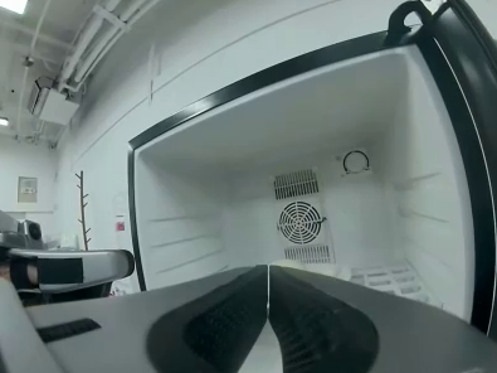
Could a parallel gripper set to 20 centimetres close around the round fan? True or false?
True
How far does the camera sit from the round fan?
34.4 centimetres
